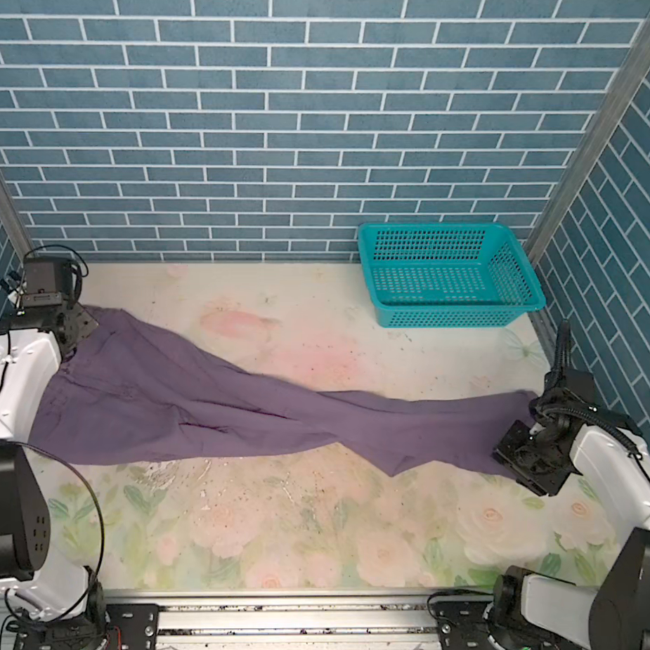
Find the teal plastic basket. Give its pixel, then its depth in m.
(432, 274), 1.217 m
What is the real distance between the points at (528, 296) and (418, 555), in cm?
57.8
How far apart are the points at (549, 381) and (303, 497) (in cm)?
42.8
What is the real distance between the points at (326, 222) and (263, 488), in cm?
60.8
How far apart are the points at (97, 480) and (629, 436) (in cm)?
78.4
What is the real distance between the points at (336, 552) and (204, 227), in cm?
73.0
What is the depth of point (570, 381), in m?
0.702
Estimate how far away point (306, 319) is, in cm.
113.0
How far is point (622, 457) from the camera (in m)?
0.545
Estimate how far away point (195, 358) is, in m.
1.033
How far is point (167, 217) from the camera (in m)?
1.170
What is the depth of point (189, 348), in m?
1.047
